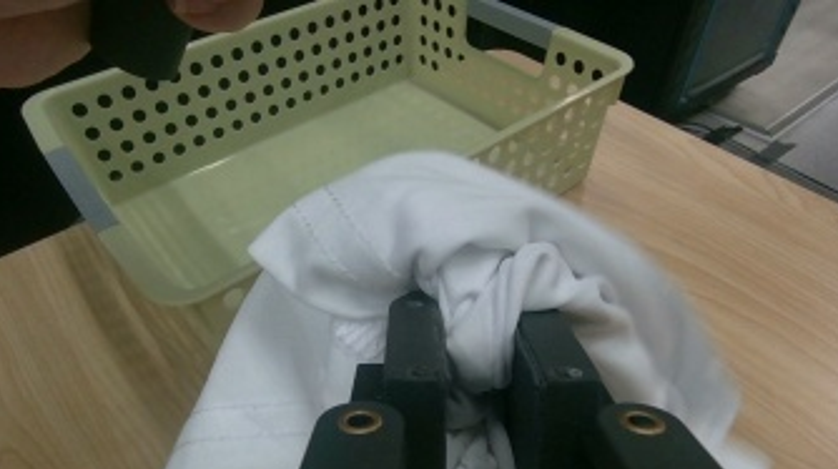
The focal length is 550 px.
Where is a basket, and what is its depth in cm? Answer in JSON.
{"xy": [307, 76], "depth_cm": 40.8}
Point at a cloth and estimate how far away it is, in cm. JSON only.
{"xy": [457, 264], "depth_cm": 10.1}
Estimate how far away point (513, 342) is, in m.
0.091
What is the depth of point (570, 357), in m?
0.082
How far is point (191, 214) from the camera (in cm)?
36.2
